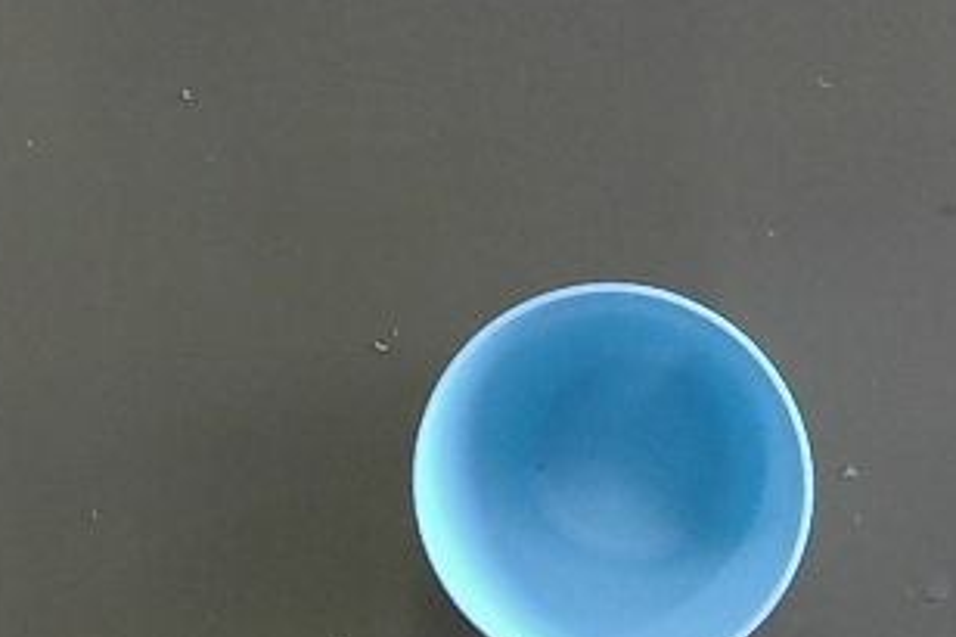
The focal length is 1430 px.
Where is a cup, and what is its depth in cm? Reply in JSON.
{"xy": [616, 455], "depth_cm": 35.7}
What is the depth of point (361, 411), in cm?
36.7
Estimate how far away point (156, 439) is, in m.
0.37
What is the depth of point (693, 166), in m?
0.36
